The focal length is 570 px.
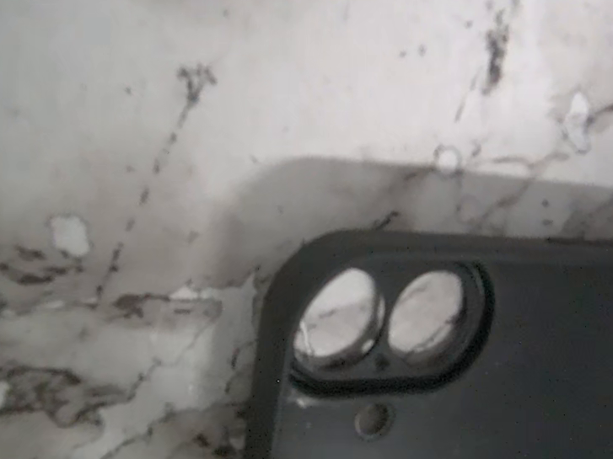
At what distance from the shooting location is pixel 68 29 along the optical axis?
7.0 cm

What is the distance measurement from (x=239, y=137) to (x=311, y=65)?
14mm

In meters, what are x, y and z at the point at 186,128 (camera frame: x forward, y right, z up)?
(0.078, -0.017, 0.012)

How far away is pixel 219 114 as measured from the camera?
0.261ft

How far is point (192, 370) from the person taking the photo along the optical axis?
8.4 centimetres

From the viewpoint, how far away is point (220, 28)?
0.078m

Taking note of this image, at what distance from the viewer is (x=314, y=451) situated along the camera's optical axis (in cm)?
9.4

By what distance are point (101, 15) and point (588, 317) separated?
0.098 m

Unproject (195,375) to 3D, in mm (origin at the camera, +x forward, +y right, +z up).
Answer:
(85, -17, -21)

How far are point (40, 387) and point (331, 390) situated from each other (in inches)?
1.80

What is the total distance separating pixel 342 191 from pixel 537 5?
4.2 centimetres

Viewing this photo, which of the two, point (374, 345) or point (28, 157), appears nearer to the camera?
point (28, 157)

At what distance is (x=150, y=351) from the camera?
0.267ft

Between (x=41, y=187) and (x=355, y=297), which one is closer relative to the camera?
(x=41, y=187)

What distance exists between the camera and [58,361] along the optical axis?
0.076m

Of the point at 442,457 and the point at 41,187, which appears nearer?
the point at 41,187

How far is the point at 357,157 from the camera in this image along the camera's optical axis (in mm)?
89

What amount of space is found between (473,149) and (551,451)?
0.063 m

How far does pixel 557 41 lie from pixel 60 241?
3.31 inches

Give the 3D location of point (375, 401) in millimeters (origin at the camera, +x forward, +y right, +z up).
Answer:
(96, 12, -28)

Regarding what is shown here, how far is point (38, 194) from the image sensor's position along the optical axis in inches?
2.82
